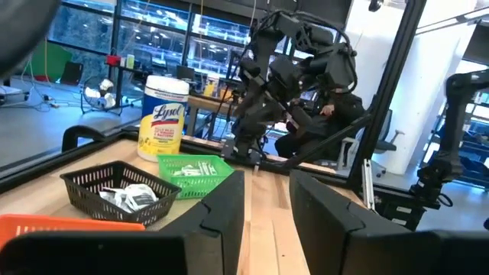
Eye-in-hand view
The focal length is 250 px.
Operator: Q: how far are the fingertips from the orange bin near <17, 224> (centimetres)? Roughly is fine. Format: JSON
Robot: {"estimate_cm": 32}
